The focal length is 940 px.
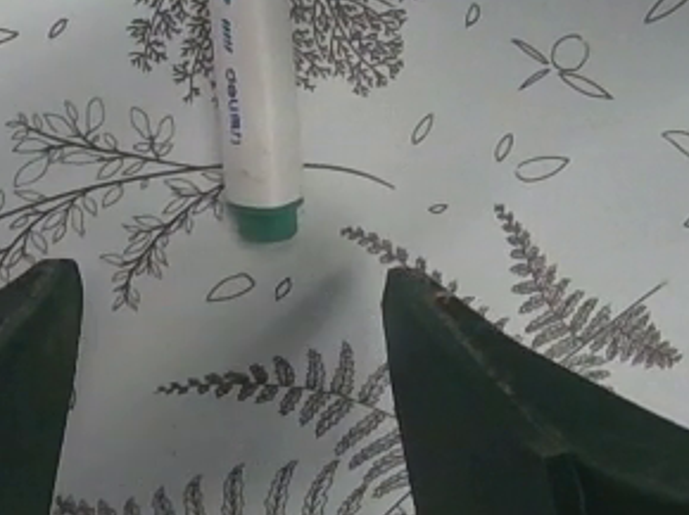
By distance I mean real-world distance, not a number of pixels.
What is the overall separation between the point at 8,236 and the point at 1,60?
0.030 m

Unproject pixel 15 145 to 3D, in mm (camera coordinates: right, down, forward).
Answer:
(-55, -18, 149)

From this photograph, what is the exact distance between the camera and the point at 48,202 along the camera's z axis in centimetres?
15.3

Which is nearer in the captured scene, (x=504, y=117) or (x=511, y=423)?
(x=511, y=423)

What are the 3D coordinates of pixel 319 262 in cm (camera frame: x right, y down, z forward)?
(-0.5, 0.1, 16.7)

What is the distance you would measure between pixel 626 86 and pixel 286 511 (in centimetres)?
9.9

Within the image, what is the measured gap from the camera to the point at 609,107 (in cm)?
17.2

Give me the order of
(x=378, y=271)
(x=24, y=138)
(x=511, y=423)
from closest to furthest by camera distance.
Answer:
(x=511, y=423) < (x=24, y=138) < (x=378, y=271)

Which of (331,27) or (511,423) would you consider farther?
(331,27)

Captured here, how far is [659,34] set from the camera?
6.70 inches

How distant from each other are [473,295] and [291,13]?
0.061m

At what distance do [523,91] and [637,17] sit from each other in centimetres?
2.4

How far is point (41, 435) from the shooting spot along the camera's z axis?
125 mm

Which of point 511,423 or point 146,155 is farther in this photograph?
point 146,155

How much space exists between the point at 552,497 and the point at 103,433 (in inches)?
4.25

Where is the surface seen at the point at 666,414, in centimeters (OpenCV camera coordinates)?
(6.2, 3.0, 19.1)

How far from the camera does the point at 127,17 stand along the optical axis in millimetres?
148

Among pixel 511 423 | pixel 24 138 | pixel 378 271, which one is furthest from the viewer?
pixel 378 271

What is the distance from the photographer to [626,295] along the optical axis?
0.599 ft

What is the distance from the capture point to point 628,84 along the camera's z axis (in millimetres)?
171

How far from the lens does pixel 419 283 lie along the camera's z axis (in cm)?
13.7

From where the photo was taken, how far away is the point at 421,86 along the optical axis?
0.533ft
